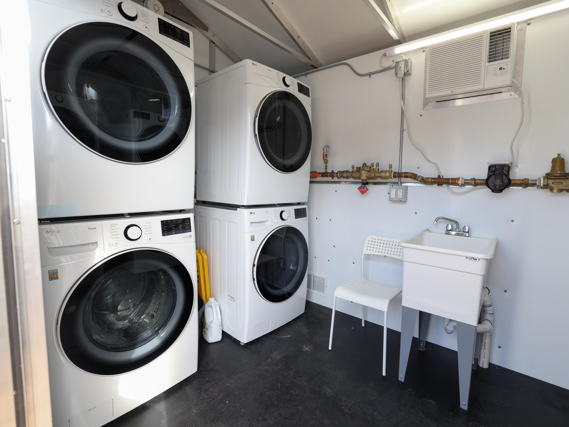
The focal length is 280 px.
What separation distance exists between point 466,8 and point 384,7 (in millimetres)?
516

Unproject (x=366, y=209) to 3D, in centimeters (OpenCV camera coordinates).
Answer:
(69, -3, 240)

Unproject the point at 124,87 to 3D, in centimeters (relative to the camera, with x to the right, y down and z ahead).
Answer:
(-74, -58, 131)

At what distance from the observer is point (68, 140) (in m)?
1.17

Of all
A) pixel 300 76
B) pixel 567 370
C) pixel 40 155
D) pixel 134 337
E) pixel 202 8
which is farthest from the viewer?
pixel 300 76

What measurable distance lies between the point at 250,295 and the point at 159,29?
1636mm

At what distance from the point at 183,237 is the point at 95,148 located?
23.1 inches

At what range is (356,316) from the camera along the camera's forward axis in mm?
2533

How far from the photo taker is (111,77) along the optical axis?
126 centimetres

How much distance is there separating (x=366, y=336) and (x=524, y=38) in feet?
7.34

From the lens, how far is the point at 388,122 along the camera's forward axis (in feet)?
7.39

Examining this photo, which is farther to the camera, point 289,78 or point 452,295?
point 289,78

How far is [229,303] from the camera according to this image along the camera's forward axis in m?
2.11

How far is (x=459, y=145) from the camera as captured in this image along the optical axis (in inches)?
77.5

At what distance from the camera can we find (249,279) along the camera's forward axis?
6.46 ft

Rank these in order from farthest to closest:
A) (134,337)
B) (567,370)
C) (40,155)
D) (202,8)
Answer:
(202,8)
(567,370)
(134,337)
(40,155)

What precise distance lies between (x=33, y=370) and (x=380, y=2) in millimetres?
2569

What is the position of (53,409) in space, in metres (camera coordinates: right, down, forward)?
(-0.97, 0.82, 1.19)

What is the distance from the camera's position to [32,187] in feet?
2.77

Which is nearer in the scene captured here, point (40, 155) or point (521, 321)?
point (40, 155)

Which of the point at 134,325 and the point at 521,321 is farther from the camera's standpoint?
the point at 521,321

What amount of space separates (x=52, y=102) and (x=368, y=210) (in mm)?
2098

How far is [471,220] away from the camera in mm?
1942
